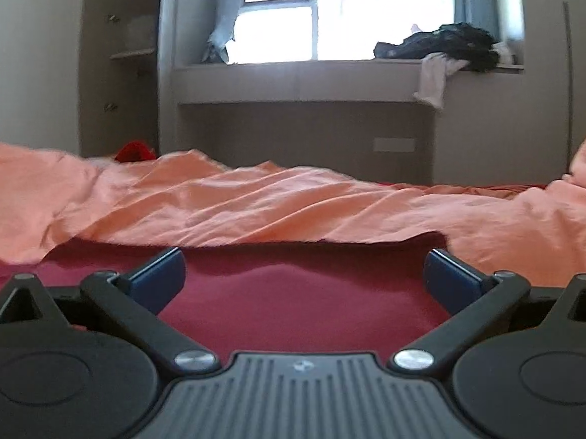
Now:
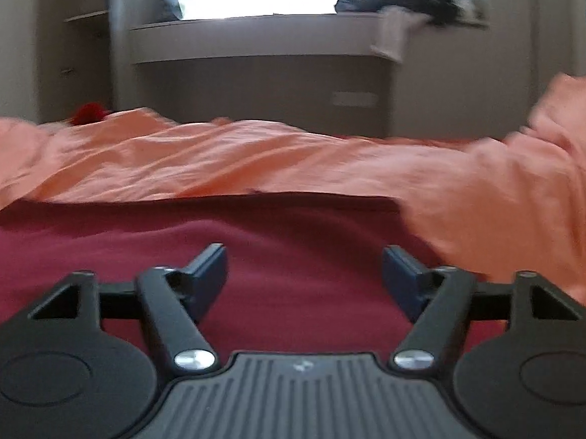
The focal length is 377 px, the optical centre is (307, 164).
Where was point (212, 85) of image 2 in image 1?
[255, 128]
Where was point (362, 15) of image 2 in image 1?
[403, 62]
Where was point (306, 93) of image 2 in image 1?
[347, 138]
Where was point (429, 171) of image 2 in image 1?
[478, 220]
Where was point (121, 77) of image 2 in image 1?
[165, 117]
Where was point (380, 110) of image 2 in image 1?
[421, 156]
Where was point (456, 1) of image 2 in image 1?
[494, 47]
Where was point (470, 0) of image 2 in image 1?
[506, 45]
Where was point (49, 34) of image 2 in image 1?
[93, 70]
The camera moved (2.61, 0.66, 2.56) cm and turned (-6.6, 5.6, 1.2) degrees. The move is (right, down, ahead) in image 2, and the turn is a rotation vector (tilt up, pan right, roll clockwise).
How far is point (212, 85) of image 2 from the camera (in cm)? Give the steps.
Match in image 1: (255, 128)
Lens distortion: small
Corrected for the turn = (255, 128) rotated by (6.6, -5.6, -1.2) degrees = (214, 84)
Parallax in x = 214 - 212 = 2 px, too small to triangulate
Depth: about 232.4 cm
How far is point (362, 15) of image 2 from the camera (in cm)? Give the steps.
Match in image 1: (403, 62)
Lens distortion: too large to triangulate
Depth: about 165.7 cm
